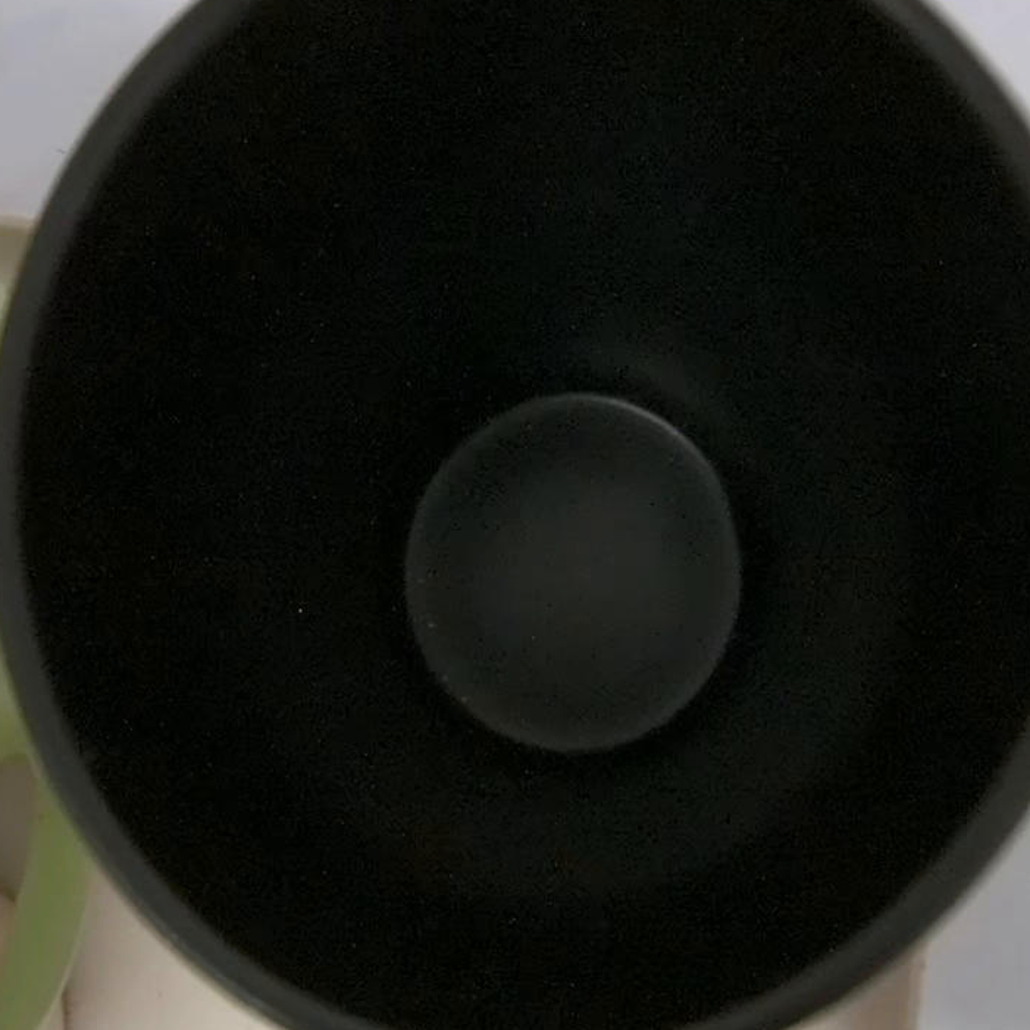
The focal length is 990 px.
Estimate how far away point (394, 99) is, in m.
0.100
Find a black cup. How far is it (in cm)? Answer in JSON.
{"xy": [554, 406], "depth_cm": 17.3}
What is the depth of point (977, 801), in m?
0.072
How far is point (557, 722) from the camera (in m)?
0.169
